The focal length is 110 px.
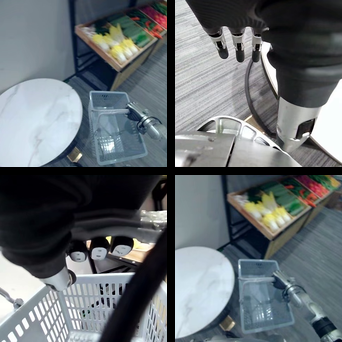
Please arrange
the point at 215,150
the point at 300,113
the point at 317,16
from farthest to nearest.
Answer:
1. the point at 215,150
2. the point at 300,113
3. the point at 317,16

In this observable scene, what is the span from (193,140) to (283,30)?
17.6 centimetres

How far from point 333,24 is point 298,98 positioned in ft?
0.120

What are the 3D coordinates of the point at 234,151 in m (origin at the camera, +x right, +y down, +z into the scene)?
(-0.030, 0.085, 0.131)

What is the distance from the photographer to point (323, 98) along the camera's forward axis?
0.205ft

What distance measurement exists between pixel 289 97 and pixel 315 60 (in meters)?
0.024

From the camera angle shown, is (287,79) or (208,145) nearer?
(287,79)

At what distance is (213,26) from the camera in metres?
0.073

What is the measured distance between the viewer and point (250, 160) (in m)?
0.116

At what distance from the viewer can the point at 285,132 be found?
89 millimetres

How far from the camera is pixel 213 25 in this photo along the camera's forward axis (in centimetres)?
7.2

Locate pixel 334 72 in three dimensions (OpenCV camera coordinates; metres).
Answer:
(0.037, -0.005, 0.056)

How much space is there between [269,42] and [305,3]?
24mm

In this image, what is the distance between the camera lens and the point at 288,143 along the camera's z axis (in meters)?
0.098

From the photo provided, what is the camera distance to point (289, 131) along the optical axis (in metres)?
0.086

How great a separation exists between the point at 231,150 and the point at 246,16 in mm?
145

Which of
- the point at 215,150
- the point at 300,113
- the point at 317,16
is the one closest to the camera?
the point at 317,16

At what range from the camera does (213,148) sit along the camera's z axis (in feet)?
0.436

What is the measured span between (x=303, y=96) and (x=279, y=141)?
68 millimetres

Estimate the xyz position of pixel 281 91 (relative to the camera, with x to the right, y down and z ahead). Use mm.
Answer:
(14, 5, 67)

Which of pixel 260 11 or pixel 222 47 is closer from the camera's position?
pixel 260 11

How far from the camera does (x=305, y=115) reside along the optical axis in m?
0.070
